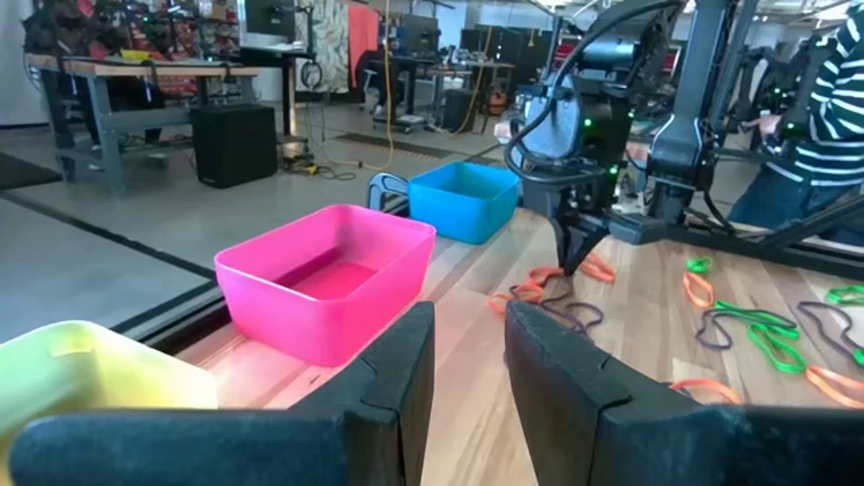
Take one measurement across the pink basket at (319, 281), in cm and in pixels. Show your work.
True size ≈ 18.9 cm
Edges: (236, 326), (432, 244)
Size in the image = √((432 − 236)² + (326 − 244)²) = 212 px
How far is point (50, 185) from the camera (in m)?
3.022
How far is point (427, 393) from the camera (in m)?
0.086
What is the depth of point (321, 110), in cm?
523.8
